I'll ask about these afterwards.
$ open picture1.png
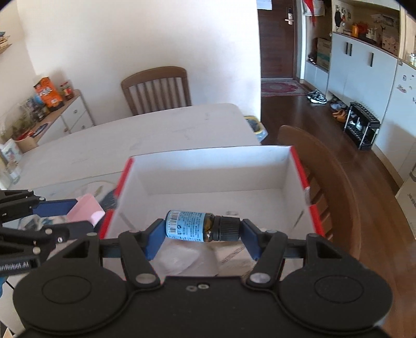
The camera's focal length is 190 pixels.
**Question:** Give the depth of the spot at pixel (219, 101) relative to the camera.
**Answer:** approx. 45.3 inches

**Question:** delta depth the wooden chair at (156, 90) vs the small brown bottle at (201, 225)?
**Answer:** approx. 35.9 inches

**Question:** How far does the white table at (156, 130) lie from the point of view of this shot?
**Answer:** approx. 20.5 inches

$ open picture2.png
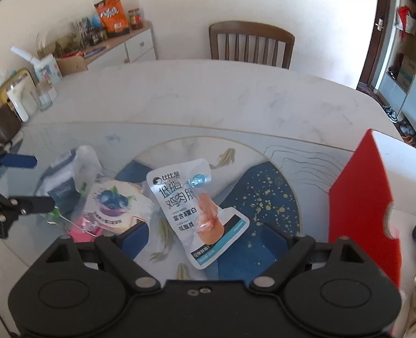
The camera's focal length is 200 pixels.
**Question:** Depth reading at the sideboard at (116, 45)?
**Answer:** approx. 25.4 inches

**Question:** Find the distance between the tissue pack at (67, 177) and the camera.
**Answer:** approx. 7.0 inches

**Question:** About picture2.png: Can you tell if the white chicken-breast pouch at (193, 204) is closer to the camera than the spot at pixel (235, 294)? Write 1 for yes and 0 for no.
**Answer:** 0

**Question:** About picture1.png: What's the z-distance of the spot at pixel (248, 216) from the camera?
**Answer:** approx. 11.9 inches

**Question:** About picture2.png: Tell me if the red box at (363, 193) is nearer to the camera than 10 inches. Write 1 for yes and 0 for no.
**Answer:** 1

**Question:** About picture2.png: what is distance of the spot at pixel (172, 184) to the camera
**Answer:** approx. 7.4 inches

